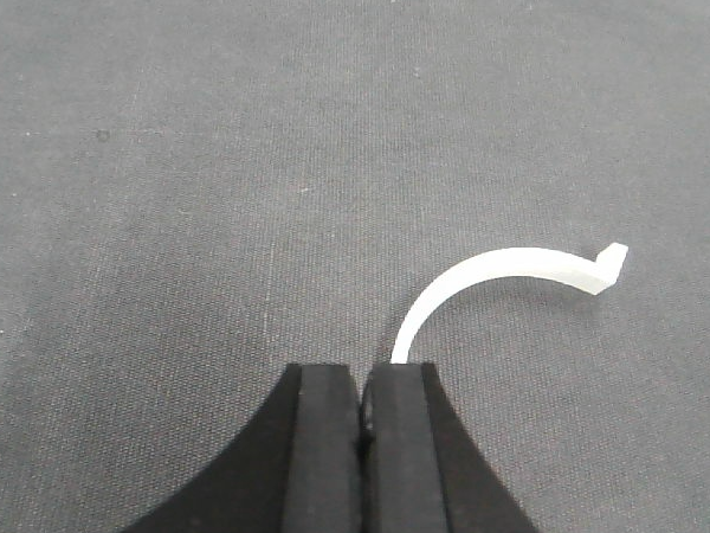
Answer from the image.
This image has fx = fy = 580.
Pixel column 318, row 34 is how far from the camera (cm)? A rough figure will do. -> 40 centimetres.
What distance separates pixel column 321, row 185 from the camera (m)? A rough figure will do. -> 0.34 metres.
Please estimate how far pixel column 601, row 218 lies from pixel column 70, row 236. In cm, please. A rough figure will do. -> 30 centimetres.
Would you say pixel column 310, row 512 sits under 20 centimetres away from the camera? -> Yes.
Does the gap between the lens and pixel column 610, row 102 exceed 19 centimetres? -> Yes.
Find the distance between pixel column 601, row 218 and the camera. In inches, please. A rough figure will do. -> 14 inches.
